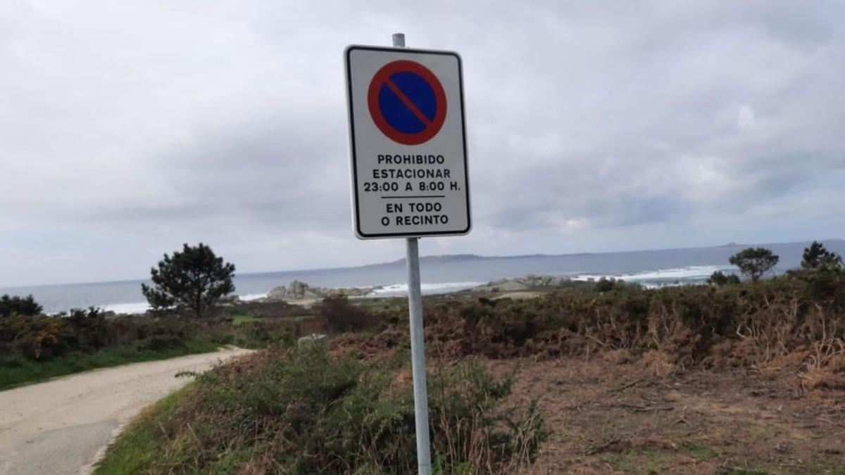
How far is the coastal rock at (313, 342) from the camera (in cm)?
685.5
